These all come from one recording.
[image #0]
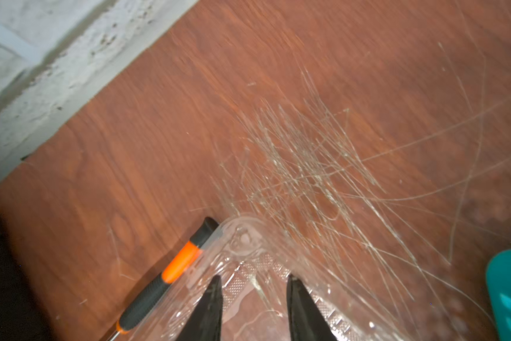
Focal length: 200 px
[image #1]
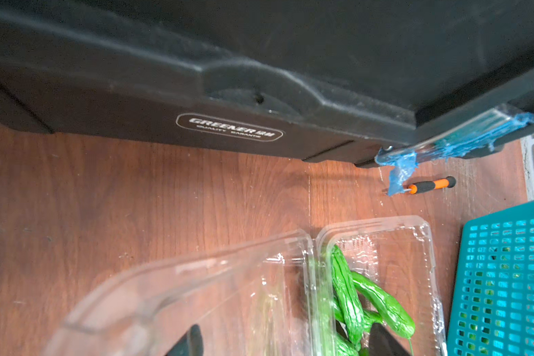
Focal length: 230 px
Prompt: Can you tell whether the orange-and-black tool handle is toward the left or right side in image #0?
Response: Left

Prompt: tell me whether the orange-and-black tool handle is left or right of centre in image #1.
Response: Right

